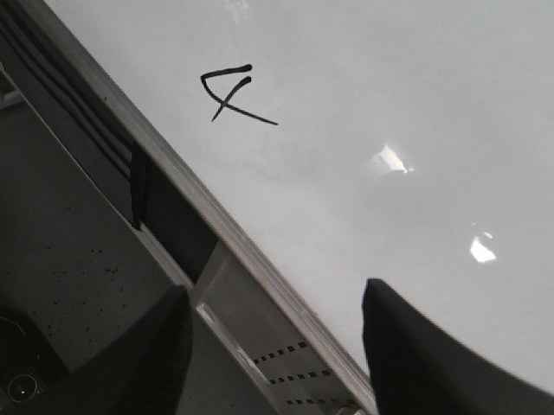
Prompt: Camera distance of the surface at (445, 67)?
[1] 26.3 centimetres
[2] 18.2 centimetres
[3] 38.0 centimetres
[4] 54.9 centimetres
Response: [1] 26.3 centimetres

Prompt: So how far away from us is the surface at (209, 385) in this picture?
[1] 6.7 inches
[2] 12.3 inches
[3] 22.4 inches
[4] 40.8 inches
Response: [4] 40.8 inches

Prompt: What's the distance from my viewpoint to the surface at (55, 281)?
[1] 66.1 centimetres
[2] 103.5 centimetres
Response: [2] 103.5 centimetres

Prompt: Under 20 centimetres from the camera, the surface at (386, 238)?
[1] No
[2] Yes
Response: [1] No

